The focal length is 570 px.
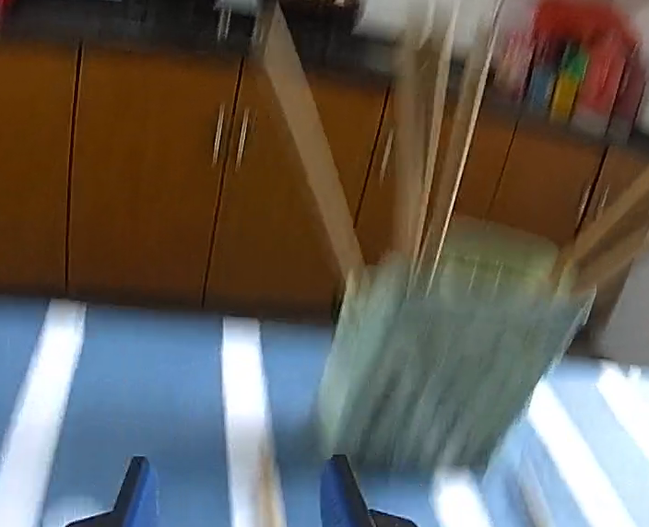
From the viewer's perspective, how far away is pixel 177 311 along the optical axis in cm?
155.8

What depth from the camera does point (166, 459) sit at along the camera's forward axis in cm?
30.7

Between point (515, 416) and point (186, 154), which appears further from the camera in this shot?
point (186, 154)

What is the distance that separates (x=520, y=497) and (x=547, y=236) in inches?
61.59

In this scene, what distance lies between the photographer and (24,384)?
0.33 m

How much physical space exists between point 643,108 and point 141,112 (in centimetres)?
184.0

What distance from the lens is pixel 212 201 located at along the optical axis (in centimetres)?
143.5

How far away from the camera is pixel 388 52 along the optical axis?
194.4cm

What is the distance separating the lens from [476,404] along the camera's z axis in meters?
0.33

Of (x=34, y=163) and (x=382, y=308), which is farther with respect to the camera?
(x=34, y=163)

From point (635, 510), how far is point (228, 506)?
12.60 inches

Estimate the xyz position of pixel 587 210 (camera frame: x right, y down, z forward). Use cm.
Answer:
(89.5, -19.9, 177.5)

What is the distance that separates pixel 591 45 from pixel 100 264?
182.7 cm

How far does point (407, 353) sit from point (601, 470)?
25.5 cm

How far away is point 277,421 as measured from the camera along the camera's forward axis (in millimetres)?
365

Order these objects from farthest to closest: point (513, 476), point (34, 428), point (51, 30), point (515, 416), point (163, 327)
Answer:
point (51, 30)
point (163, 327)
point (513, 476)
point (515, 416)
point (34, 428)

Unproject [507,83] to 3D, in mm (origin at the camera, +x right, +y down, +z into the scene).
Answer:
(702, -688, 1999)

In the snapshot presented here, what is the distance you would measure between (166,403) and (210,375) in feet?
0.15

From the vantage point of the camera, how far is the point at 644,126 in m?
1.93

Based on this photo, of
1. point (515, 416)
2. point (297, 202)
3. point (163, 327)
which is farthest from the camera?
point (297, 202)

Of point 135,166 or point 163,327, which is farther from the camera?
point 135,166

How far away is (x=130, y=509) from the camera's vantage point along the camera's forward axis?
0.297 feet

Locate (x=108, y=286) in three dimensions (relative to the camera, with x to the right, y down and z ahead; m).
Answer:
(-0.585, 0.056, 1.463)
